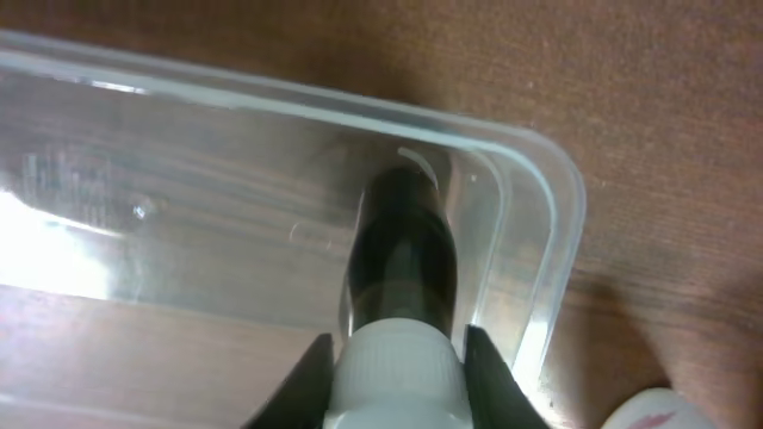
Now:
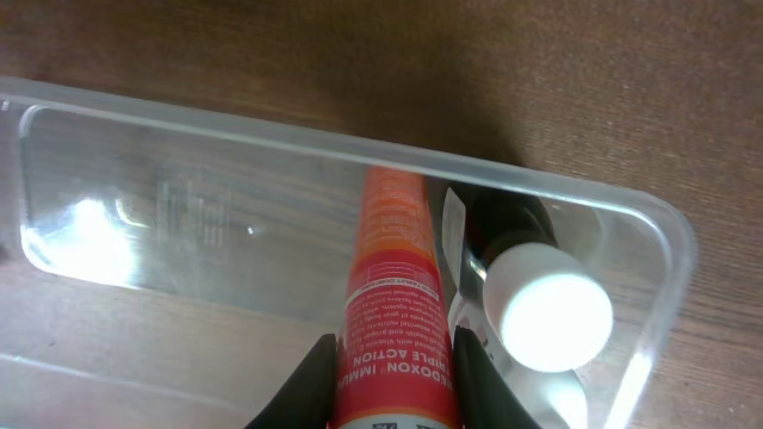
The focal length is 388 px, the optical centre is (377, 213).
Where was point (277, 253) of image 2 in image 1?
[169, 235]
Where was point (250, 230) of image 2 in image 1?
[137, 210]
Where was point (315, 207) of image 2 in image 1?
[209, 182]
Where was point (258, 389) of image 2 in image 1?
[159, 391]
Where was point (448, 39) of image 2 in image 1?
out of view
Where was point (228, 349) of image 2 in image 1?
[121, 348]
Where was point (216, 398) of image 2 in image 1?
[111, 404]
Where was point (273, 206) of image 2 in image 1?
[161, 182]
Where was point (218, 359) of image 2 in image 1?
[111, 359]
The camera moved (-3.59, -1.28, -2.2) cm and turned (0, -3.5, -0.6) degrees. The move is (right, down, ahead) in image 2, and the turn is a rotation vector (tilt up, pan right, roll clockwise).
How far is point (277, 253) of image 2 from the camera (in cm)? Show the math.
Match in image 1: (169, 235)
Lens distortion: small
Without the rotation = (169, 235) rotated by (0, 3.5, 0.6) degrees = (198, 232)
Parallax in x = 198 − 277 = -79 px
Pixels from centre = 198 − 377 = -179 px
Depth = (focal length × move right − pixels from centre × move ahead) / parallax = (388 × (-3.59) − (-179) × (-2.2)) / (-79) = (-1392.92 − 393.8) / (-79) = -1786.72 / (-79) = 22.6 cm
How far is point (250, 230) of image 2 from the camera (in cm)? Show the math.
Match in image 1: (137, 210)
Lens distortion: small
Without the rotation = (137, 210) rotated by (0, 3.5, 0.6) degrees = (169, 208)
Parallax in x = 169 − 250 = -81 px
Pixels from centre = 169 − 377 = -208 px
Depth = (focal length × move right − pixels from centre × move ahead) / parallax = (388 × (-3.59) − (-208) × (-2.2)) / (-81) = (-1392.92 − 457.6) / (-81) = -1850.52 / (-81) = 22.8 cm
